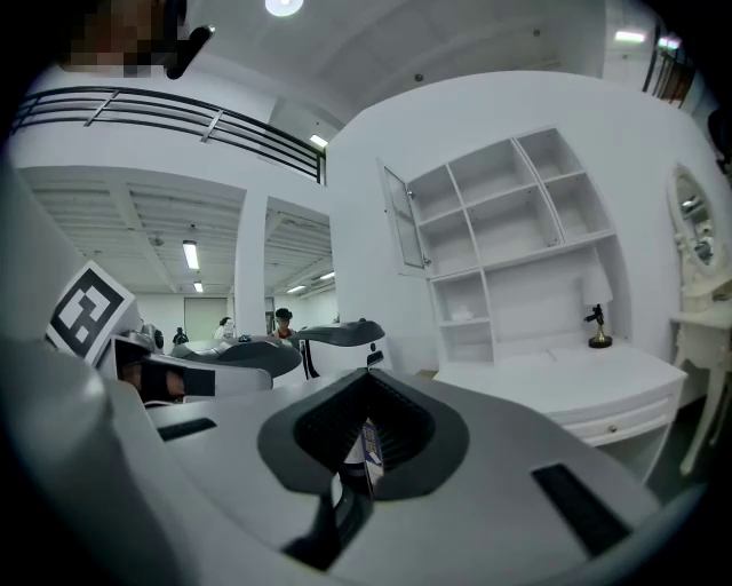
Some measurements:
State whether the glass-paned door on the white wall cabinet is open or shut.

The glass-paned cabinet door is open.

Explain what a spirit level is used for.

A spirit level is used to check whether a surface is perfectly horizontal or vertical.

Which of the spot at (363,335) and the spot at (345,255) is at the front, depth-wise? Reply in plain English.

Going with the spot at (363,335).

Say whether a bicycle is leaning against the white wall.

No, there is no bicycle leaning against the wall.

The spot at (345,177) and the shelf at (503,219): which of them is farther from the lens? Reply in plain English.

Looks like the spot at (345,177).

Can you tell how far the spot at (288,248) is from the camera? (in meters) Reply in plain English.

4.03 m from the camera.

I'd like the distance from the camera to the spot at (296,254). (in meters) Reply in plain English.

The spot at (296,254) sits about 4.42 m away.

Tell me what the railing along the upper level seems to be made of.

Dark painted metal

